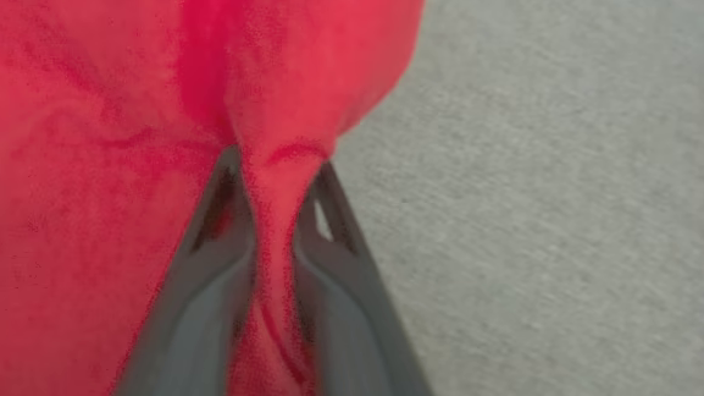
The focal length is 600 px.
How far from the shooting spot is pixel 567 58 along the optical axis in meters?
0.213

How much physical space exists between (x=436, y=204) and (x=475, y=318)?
0.114 feet

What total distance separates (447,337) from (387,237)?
3.3 centimetres

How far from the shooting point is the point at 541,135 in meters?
0.203

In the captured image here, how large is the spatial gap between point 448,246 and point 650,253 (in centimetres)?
7.2

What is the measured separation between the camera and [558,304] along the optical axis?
0.194 meters

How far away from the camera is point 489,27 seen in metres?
0.205

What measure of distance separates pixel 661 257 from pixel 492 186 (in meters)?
0.064

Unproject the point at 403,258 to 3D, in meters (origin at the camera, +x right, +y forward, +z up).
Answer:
(0.014, 0.180, -0.017)

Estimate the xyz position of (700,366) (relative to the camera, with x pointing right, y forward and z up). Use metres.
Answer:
(0.109, 0.207, -0.052)

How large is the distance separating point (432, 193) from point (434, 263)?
0.021 meters

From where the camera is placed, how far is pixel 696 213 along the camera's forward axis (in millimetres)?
218

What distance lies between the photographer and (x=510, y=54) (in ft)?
0.673

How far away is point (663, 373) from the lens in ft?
0.662

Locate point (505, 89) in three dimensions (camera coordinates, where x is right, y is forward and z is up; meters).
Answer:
(0.050, 0.201, 0.036)

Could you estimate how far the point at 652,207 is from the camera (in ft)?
0.695

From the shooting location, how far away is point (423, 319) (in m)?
0.179
